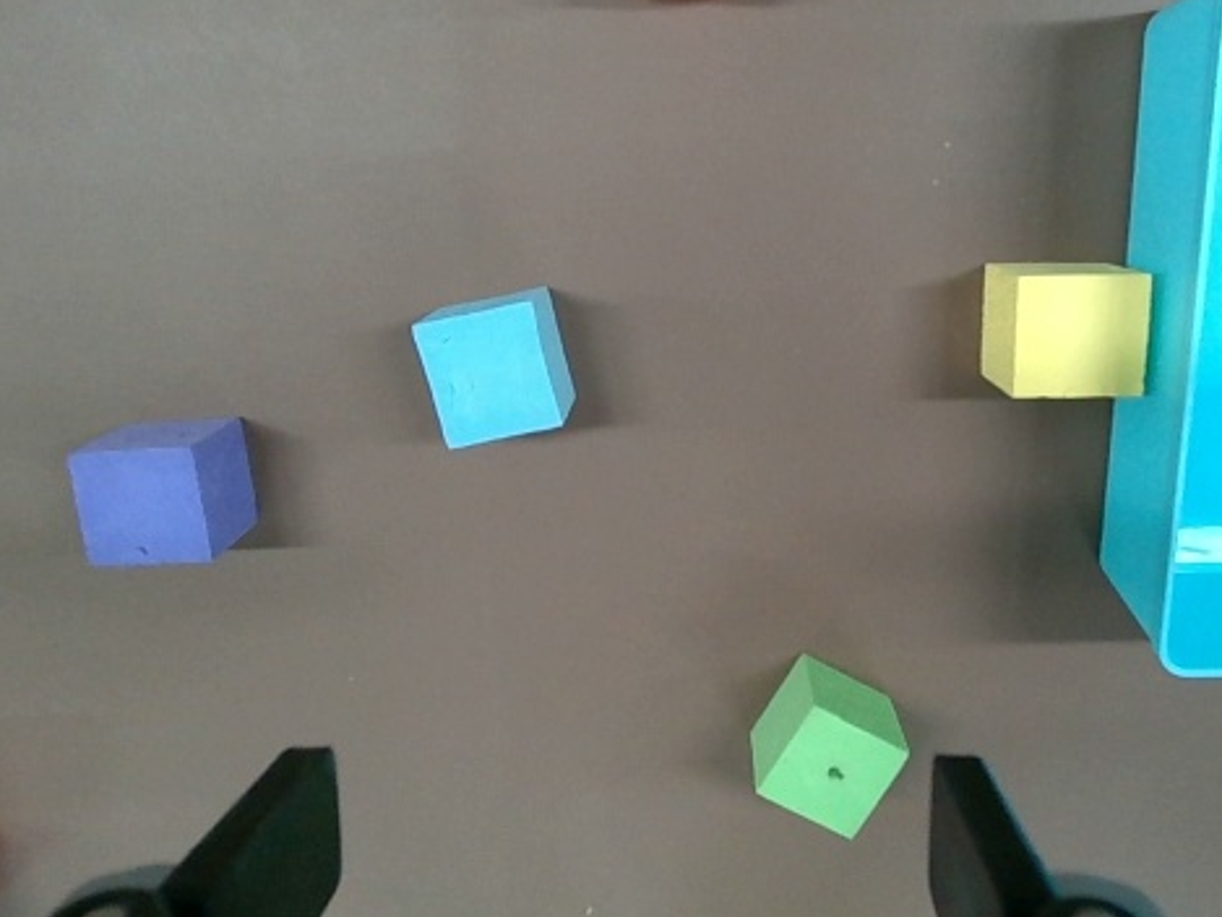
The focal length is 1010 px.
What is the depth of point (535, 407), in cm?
48.5
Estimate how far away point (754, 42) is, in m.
0.50
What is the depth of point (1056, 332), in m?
0.48
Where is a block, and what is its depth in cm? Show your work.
Pixel: (827, 743)
Edges: (766, 707), (887, 788)
Span in pixels = √((887 - 766)² + (788 - 707)²) = 146 px
Physical span ≈ 8.0 cm
Distance = focal length · physical span / span in pixels = 1010 · 8.0 / 146 = 55.3 cm
